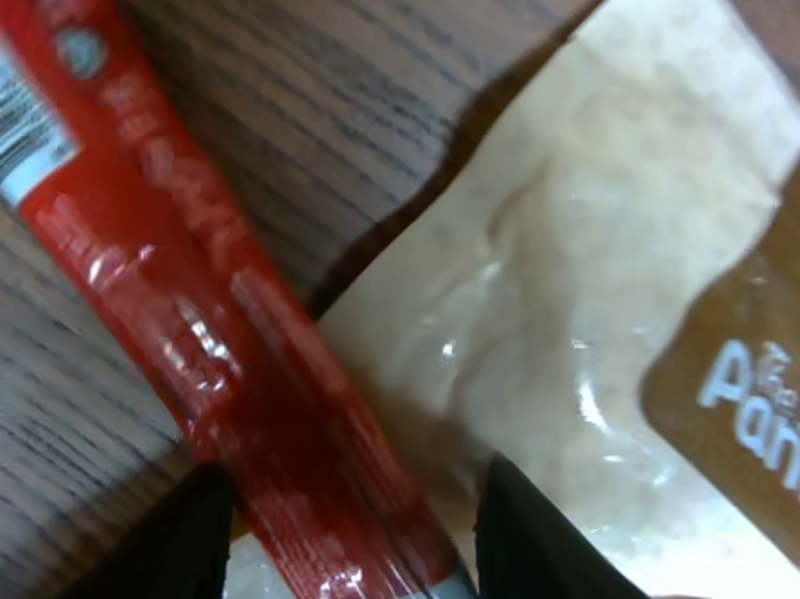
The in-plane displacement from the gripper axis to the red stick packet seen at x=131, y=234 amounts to 29 mm to the left and 43 mm up.
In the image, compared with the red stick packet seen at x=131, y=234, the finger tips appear lower.
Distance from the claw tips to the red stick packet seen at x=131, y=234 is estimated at 52 mm.
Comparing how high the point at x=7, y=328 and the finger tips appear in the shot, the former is higher.
